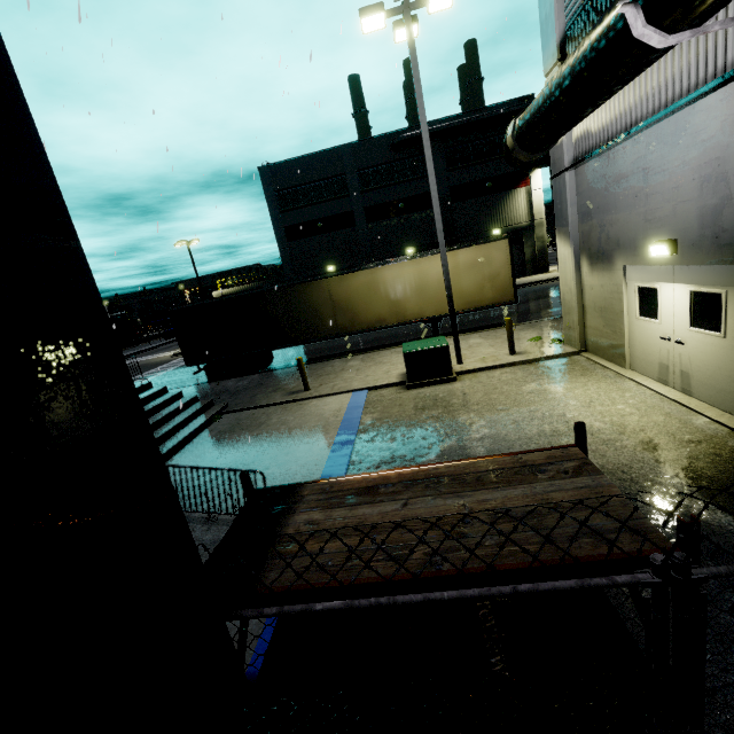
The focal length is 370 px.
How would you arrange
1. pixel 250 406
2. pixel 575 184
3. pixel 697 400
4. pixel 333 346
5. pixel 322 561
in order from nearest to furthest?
1. pixel 322 561
2. pixel 697 400
3. pixel 575 184
4. pixel 250 406
5. pixel 333 346

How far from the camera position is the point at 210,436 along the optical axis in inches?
416

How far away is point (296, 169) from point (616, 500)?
38.4 metres

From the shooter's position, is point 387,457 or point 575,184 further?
point 575,184

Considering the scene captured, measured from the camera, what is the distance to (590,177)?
29.4ft

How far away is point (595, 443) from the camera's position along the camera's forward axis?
629 centimetres

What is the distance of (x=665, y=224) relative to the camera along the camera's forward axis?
6.76 metres

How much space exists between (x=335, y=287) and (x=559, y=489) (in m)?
14.5

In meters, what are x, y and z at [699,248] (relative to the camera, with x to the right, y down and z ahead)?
(5.53, -1.98, 6.11)

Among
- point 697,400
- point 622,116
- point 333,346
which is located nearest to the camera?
point 697,400

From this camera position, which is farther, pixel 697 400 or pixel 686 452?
pixel 697 400

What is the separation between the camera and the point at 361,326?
1623 centimetres

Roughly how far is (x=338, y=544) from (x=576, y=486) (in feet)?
4.72

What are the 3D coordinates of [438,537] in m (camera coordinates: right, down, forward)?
(0.39, 0.93, 2.01)

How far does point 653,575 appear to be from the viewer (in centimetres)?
149

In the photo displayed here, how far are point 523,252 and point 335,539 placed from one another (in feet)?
124

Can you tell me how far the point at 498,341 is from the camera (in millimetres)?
13766

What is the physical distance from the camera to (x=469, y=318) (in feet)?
69.8

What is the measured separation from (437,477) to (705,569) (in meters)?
1.40

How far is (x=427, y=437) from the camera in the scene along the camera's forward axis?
779cm

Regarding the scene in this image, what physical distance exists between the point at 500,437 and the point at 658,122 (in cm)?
623

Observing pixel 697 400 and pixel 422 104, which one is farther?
pixel 422 104

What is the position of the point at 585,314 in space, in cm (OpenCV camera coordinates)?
(623, -149, 1047)
